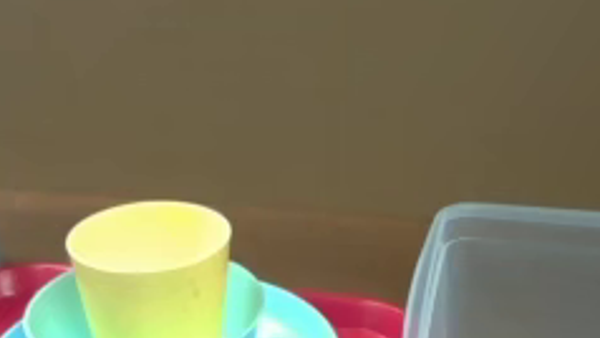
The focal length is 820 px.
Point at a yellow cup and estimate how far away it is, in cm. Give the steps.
Position in the image: (150, 248)
Endpoints: (79, 285), (225, 285)
Size in pixels = 225 - 79 = 146 px
Real size: about 6.5 cm
Depth = focal length * real size / size in pixels = 820 * 6.5 / 146 = 36.5 cm
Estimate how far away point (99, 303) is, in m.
0.367
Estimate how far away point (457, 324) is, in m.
0.400
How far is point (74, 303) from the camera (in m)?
0.413
